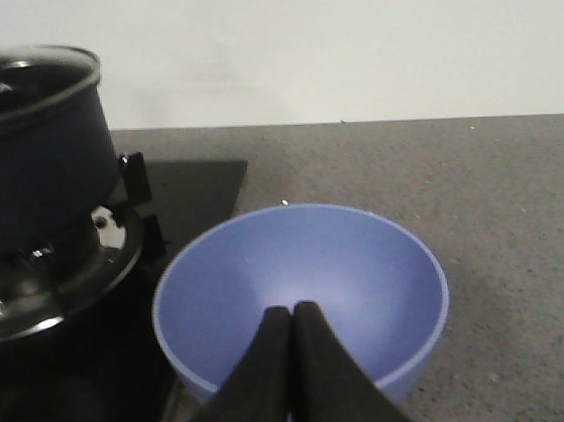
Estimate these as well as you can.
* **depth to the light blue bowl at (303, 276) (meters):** 0.34
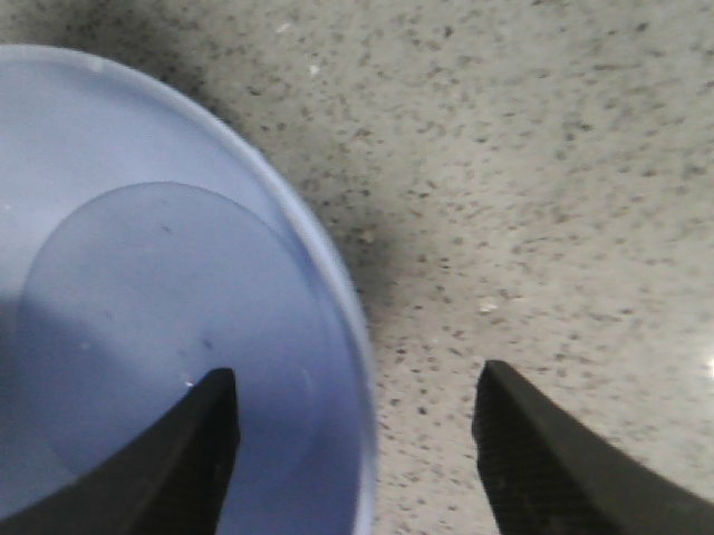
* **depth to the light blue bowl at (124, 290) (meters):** 0.18
